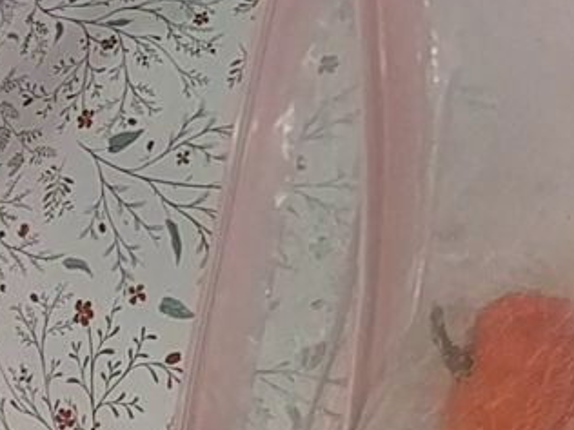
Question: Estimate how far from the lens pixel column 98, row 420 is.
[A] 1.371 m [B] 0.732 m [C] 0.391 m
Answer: C

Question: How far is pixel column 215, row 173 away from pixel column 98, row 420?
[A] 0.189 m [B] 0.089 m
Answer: A

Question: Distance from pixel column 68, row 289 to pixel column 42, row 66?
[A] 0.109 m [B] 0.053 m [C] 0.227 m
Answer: C

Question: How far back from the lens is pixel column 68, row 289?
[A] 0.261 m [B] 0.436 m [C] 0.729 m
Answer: B

